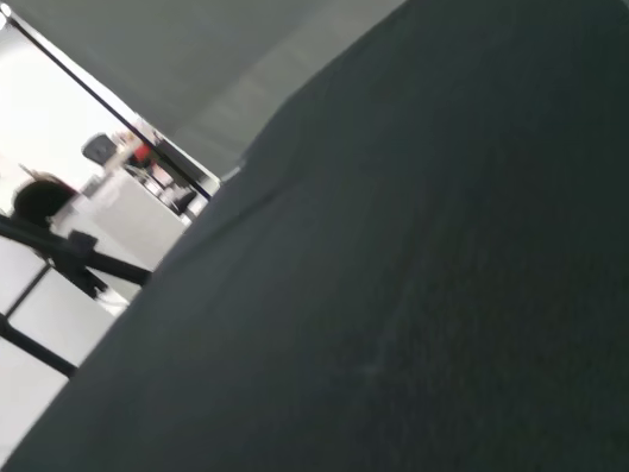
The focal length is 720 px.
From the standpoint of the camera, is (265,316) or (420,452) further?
(265,316)

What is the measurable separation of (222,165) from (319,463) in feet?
7.623

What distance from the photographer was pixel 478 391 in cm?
21.0

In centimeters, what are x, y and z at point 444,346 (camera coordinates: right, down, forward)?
(4.3, 3.7, 24.0)

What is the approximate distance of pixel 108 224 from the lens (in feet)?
8.287

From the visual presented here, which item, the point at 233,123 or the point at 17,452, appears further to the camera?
the point at 233,123

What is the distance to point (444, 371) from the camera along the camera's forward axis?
230 millimetres

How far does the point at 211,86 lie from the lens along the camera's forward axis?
2.255 metres

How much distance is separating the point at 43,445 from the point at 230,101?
1826 millimetres

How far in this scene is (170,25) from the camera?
211.0 cm

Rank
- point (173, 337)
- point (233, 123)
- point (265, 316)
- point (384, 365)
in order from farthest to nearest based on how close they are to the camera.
1. point (233, 123)
2. point (173, 337)
3. point (265, 316)
4. point (384, 365)

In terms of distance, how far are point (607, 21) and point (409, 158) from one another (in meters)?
0.120

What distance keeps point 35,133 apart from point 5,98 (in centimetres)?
41.3

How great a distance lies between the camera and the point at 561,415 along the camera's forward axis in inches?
7.04

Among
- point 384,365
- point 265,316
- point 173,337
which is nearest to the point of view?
point 384,365

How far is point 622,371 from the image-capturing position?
0.175m

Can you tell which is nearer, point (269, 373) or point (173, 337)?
point (269, 373)

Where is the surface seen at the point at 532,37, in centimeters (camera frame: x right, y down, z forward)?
(11.9, -10.9, 39.8)

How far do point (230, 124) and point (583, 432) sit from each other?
2.258m

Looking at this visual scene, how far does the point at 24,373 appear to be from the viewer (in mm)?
2227

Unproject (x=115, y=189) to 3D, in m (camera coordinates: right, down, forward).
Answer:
(-0.704, -0.165, 2.586)

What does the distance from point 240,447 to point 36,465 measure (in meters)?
0.301

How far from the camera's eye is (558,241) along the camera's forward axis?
0.234m
